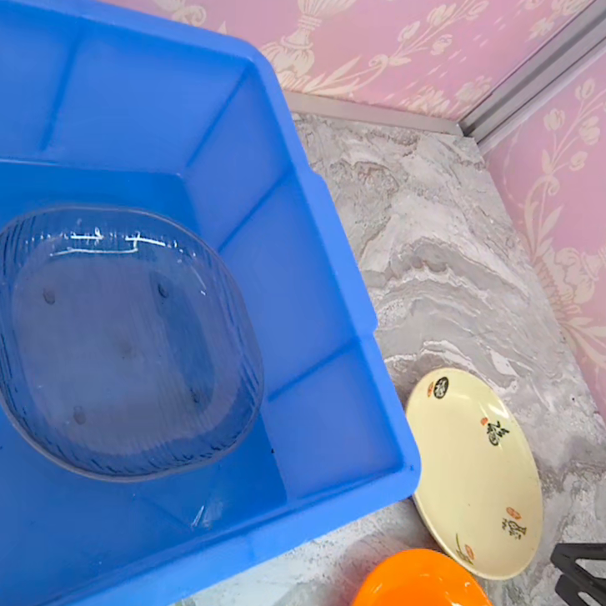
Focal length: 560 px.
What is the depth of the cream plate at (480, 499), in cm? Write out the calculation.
Real size ≈ 15.0 cm
Edges: (466, 373), (484, 577)
Size in the image = √((484 - 466)² + (577 - 373)²) = 205 px
Distance = focal length × real size / size in the image = 560 × 15.0 / 205 = 41.0 cm
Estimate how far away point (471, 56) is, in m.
0.578
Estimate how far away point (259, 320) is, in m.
0.334
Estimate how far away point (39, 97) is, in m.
0.277
